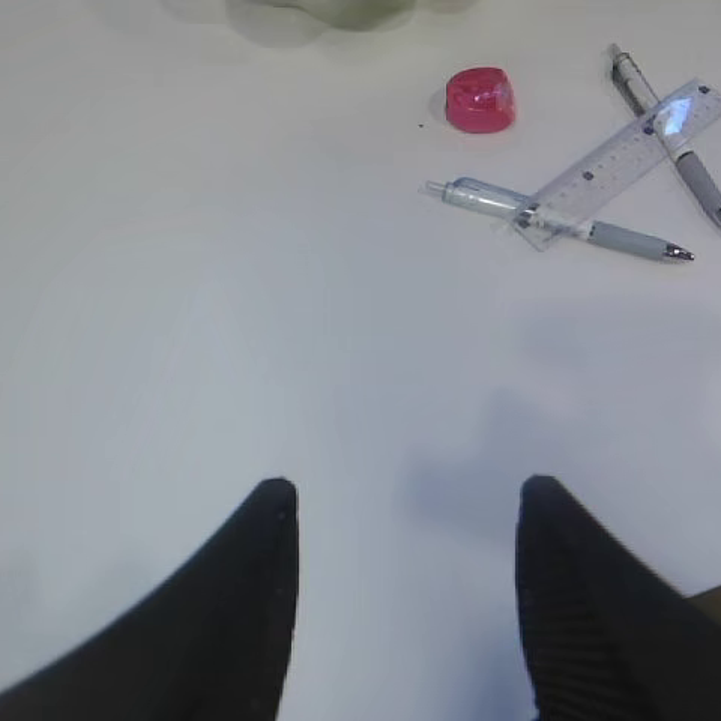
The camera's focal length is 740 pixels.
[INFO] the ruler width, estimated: 1.1 inches.
